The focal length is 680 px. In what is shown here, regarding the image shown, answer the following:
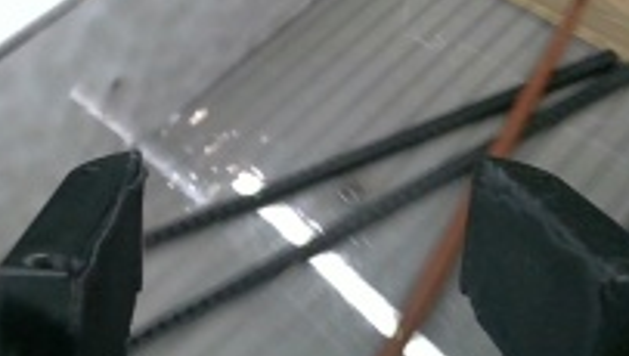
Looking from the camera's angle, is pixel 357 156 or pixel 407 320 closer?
pixel 407 320

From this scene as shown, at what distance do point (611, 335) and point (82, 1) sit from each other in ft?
0.559

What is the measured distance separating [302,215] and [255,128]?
4.1 cm

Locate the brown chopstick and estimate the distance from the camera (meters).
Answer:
(447, 246), 0.226 meters

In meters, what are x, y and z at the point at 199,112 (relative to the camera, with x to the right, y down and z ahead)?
(-0.045, -0.025, 0.259)

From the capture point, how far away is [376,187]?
23.9 centimetres

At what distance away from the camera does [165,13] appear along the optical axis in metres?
0.224

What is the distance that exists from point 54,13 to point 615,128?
192mm

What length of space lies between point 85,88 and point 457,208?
0.131 m

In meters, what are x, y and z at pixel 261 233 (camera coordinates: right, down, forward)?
(-0.019, 0.019, 0.232)

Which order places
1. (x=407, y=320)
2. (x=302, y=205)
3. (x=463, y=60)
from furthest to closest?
(x=463, y=60)
(x=302, y=205)
(x=407, y=320)

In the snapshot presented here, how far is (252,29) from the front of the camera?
0.877 ft

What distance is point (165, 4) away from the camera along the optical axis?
222mm

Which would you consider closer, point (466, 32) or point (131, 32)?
point (131, 32)

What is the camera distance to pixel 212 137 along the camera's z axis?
0.253 meters

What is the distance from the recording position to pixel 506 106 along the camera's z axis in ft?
0.832

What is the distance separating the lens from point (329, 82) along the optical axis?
0.868 ft

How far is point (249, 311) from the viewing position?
8.58 inches
